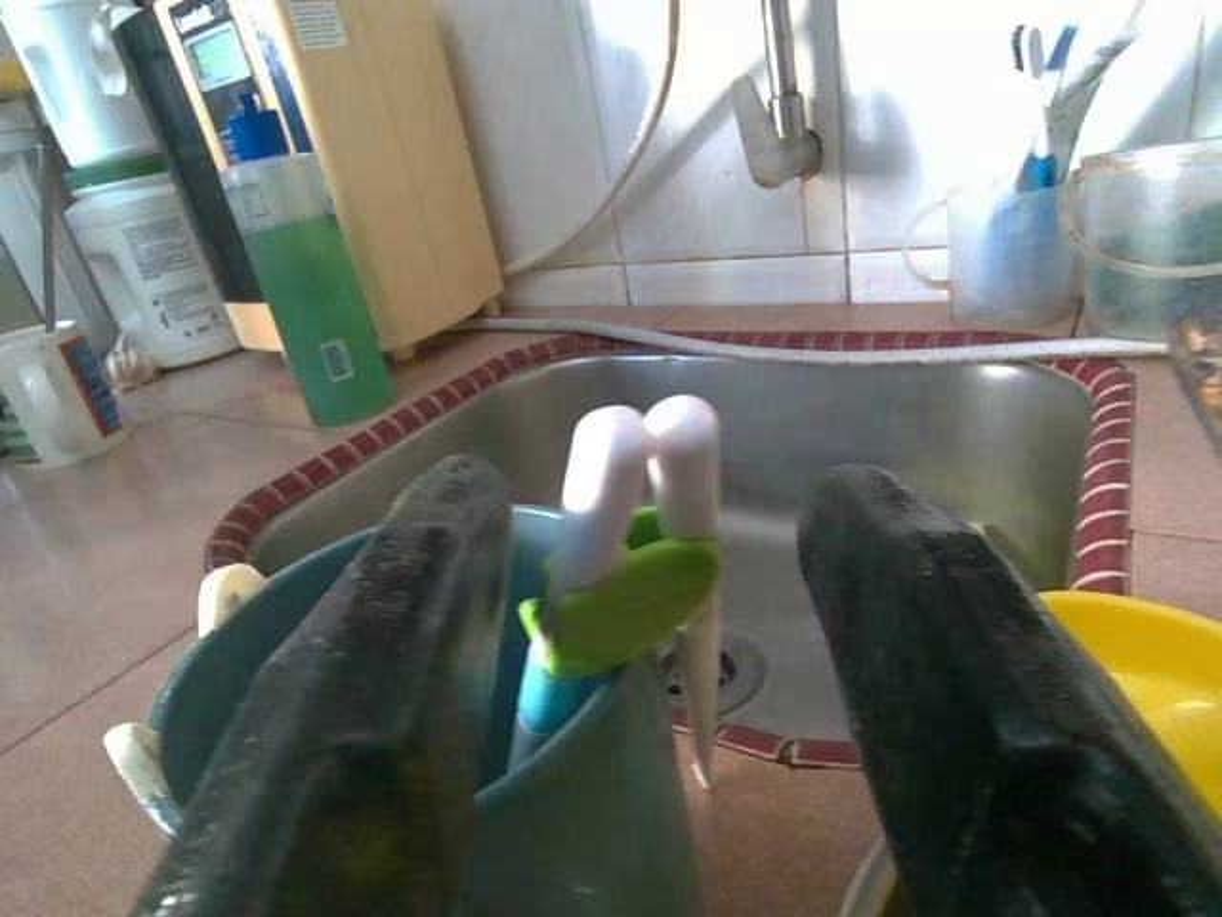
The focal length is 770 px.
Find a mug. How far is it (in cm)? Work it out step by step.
Position in the image: (58, 400)
Edge pixels: (44, 329), (66, 462)
Span in pixels = √((66 - 44)² + (462 - 329)²) = 135 px
Actual span ≈ 9.5 cm
Distance from the camera = focal length · actual span / span in pixels = 770 · 9.5 / 135 = 54.2 cm
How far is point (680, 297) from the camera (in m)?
0.62
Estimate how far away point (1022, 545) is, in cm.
43.9
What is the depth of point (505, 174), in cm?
66.2
